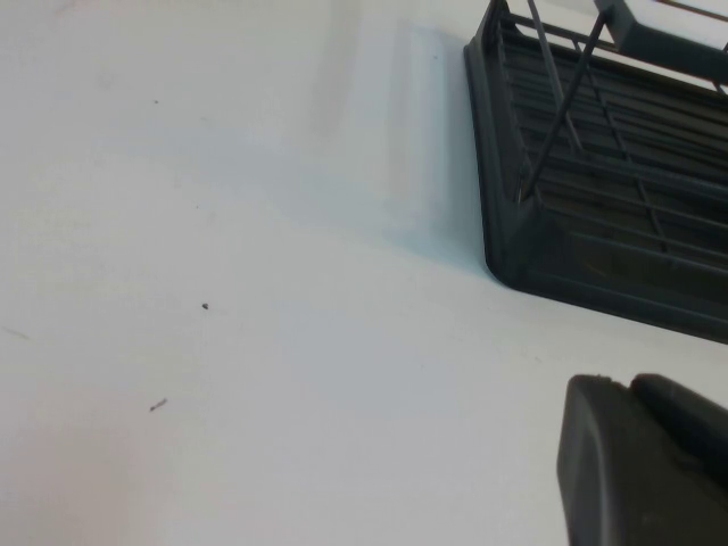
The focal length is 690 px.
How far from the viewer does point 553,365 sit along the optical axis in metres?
0.314

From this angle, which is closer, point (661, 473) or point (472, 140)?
point (661, 473)

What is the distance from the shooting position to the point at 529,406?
0.293m

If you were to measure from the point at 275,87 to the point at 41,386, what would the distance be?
26.8 centimetres

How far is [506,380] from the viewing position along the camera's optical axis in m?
0.302

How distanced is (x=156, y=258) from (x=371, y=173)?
0.473ft

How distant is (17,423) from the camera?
0.241 meters

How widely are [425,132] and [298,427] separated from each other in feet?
0.834

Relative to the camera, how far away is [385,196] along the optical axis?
391mm

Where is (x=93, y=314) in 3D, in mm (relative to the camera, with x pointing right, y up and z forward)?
(-111, -14, 283)

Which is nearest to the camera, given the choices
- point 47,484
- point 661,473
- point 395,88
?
point 661,473

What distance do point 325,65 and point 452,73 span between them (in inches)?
3.99

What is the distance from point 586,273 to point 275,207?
0.160m

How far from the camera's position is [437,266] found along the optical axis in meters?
0.353

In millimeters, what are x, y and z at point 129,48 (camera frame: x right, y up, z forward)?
(-154, 150, 452)

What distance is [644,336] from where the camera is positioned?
1.122 ft

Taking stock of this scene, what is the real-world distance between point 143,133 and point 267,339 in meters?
0.162

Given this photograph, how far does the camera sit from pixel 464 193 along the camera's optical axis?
1.347 ft

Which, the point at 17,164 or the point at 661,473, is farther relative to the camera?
the point at 17,164

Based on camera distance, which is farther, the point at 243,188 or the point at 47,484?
the point at 243,188

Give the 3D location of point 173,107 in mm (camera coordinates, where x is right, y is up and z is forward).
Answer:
(-114, 102, 410)

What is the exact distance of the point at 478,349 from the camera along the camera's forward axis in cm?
31.3

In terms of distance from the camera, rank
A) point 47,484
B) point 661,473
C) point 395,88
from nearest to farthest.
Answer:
point 661,473
point 47,484
point 395,88
